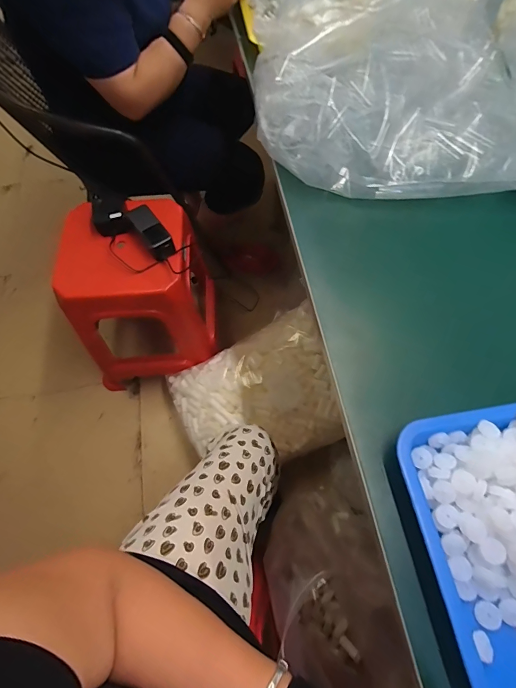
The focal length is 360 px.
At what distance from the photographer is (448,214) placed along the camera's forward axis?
0.563 m

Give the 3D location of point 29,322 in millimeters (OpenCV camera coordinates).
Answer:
(-1047, -98, 1636)

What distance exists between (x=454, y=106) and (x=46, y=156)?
82.49 inches

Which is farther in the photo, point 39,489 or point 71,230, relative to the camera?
point 39,489

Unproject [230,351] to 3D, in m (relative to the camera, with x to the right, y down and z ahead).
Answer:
(-0.079, 0.022, 1.018)

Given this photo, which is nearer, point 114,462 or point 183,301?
point 183,301

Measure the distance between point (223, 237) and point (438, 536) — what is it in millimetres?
1181

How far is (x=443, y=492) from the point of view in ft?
1.144

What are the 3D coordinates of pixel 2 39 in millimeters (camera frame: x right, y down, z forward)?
(-705, -843, 988)

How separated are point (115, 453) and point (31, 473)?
0.257m

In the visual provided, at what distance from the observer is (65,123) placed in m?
0.966

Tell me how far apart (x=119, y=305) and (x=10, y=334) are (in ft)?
3.569

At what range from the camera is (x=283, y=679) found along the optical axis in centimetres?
25.6

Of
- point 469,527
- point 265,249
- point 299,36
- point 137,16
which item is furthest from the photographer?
point 265,249

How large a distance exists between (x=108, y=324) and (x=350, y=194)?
3.299ft

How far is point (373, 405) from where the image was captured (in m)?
0.642

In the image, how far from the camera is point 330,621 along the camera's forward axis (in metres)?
0.788

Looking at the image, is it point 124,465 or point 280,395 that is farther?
point 124,465

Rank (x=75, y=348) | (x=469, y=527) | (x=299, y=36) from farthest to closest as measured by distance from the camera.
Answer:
1. (x=75, y=348)
2. (x=299, y=36)
3. (x=469, y=527)

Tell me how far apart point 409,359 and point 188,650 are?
52.2cm

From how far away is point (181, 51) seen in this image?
0.767 m

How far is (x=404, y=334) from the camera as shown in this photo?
628mm

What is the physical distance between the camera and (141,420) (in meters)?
1.158
